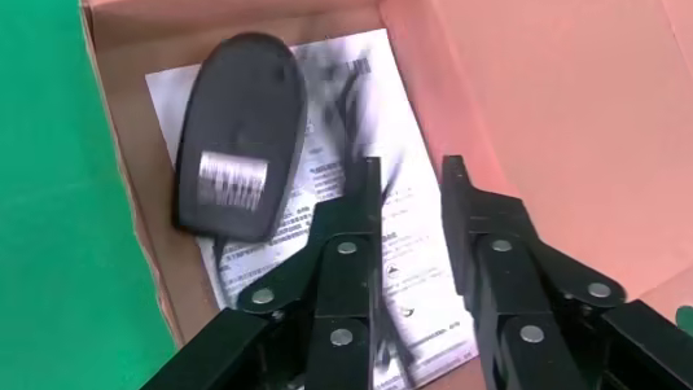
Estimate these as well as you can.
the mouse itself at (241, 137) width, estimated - 5.6 centimetres
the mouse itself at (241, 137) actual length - 10.2 centimetres
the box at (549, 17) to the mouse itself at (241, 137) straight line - 19.4 centimetres
